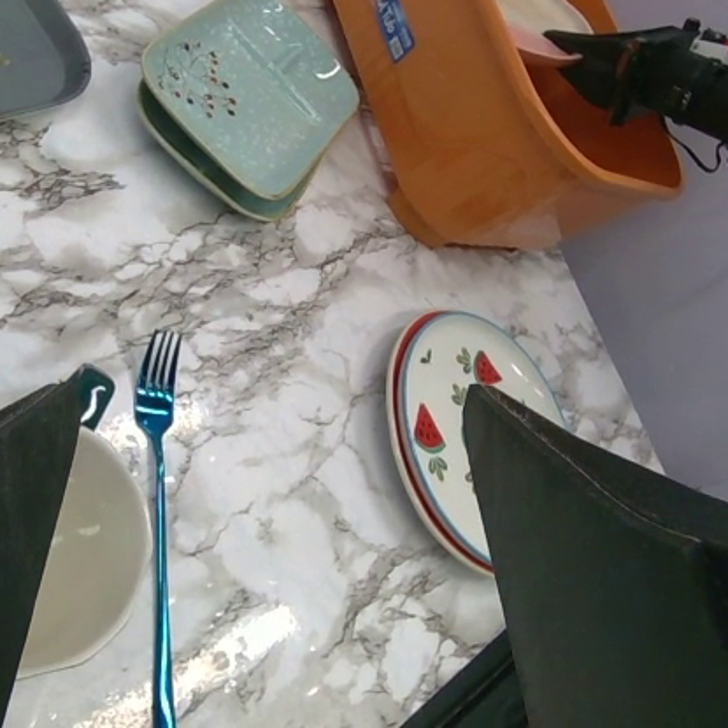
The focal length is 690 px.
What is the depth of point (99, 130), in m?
0.45
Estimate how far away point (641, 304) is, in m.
0.78
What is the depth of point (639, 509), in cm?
8.1
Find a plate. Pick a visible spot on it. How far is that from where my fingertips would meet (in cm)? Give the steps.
Where the fingertips would meet: at (269, 402), depth ~ 14.9 cm
Plate: at (242, 74), depth ~ 52.5 cm
Forward = object depth - fingertip depth = 52.5 - 14.9 = 37.6 cm
Right of the fingertips ~ -3.7 cm
Down from the fingertips ~ -20.3 cm
Straight-line distance = sqrt(forward**2 + right**2 + down**2) = sqrt(37.6**2 + (-3.7)**2 + (-20.3)**2) = 42.9 cm
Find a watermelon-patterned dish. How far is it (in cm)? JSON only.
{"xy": [448, 351], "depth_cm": 55.9}
